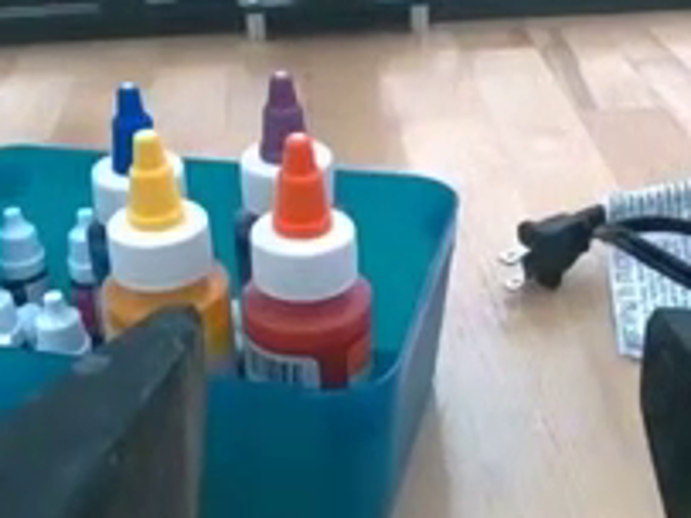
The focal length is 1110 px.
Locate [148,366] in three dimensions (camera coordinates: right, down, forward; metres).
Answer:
(-0.016, 0.009, 0.090)

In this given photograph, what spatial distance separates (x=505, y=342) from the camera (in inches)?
15.93

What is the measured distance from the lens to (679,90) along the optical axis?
0.611 metres

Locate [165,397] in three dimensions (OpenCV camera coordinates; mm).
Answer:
(-14, 11, 88)

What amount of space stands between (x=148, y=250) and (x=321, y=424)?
0.061 metres

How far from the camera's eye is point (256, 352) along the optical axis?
27.9 cm

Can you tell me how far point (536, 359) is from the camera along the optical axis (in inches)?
15.56

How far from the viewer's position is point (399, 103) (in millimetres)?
616

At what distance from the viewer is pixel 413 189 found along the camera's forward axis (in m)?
0.374

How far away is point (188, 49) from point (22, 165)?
33.0cm

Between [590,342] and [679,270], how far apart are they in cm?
4.0

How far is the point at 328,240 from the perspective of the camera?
0.887 ft

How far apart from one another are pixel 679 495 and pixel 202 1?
67.7cm

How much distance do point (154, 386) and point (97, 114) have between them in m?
0.556

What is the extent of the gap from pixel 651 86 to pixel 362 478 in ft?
1.312

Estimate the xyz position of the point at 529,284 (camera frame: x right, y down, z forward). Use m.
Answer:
(0.072, 0.010, 0.439)

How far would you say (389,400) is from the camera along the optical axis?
0.908ft

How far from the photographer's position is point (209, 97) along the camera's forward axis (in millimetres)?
637
